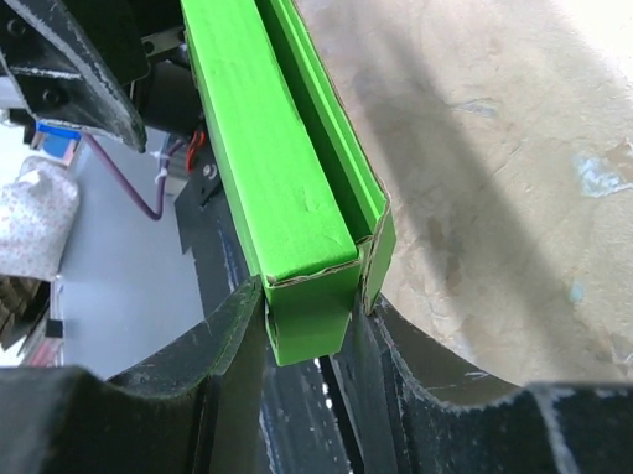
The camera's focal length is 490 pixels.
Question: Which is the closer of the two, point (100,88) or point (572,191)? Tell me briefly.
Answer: Point (100,88), it seems.

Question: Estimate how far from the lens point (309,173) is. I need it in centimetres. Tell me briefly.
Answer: About 12.6cm from the camera.

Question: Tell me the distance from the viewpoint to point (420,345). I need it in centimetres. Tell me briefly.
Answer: It's roughly 9.0cm from the lens.

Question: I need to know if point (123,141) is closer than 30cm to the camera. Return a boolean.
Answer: true

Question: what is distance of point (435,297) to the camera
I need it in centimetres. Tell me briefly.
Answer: The depth is 24.3cm.

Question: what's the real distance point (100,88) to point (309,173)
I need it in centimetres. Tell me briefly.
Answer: Best guess: 9.7cm.

